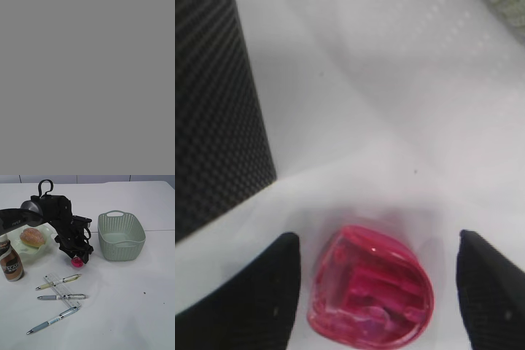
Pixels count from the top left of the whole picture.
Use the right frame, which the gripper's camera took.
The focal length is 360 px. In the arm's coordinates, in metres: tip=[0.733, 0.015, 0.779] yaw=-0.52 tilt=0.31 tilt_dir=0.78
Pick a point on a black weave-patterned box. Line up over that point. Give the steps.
Black weave-patterned box: at (197, 116)
Going straight down, the gripper lands at: (379, 257)
Offset right in the image ≈ -0.041 m
Offset up in the image ≈ 0.043 m
Image right, in the arm's axes = (cos(yaw), sin(yaw)) = (cos(-0.52), sin(-0.52)) = (0.868, -0.497)
Image up, in the arm's axes = (-sin(yaw), cos(yaw)) = (0.497, 0.868)
Move = offset right · image right + offset up · image up = -0.041 · (0.868, -0.497) + 0.043 · (0.497, 0.868) = (-0.014, 0.058) m
Goal = tip + move = (0.733, 0.015) + (-0.014, 0.058) = (0.719, 0.073) m
Distance to move = √((-0.014)² + 0.058²) = 0.060 m
Already lined up (within 0.02 m)? 0.060 ≥ 0.02, so no
